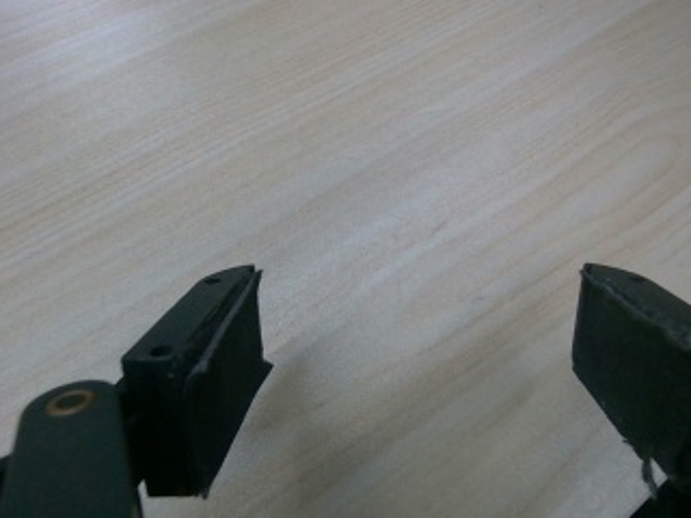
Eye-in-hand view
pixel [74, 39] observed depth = 6.6in.
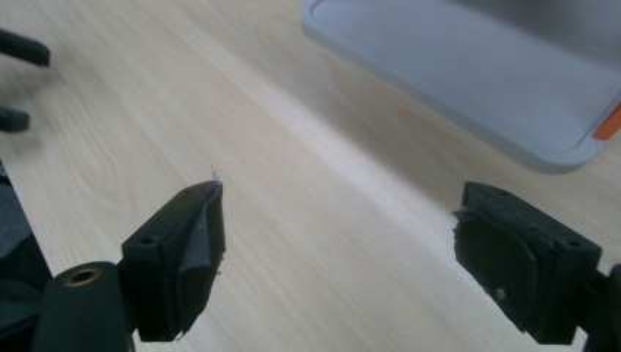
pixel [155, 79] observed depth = 11.5in.
